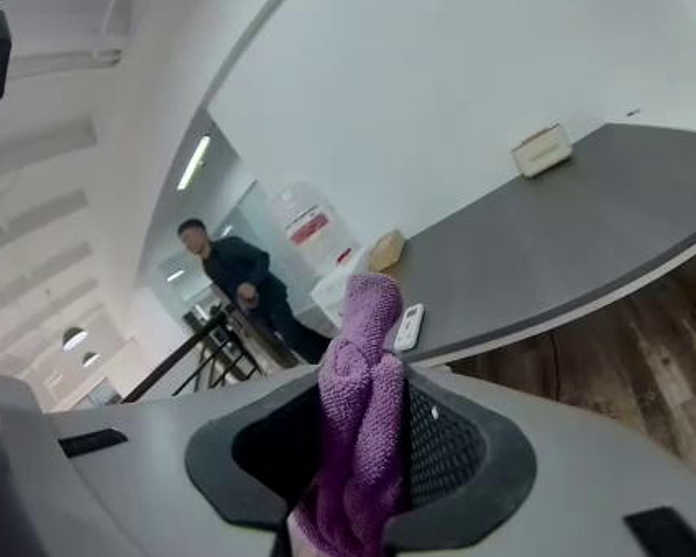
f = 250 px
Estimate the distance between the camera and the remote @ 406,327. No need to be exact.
55 cm.
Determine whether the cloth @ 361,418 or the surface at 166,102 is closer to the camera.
The cloth @ 361,418.
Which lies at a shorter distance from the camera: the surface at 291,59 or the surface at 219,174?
The surface at 291,59.
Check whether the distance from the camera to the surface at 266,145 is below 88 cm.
Nope.
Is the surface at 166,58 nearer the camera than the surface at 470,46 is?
Nope.
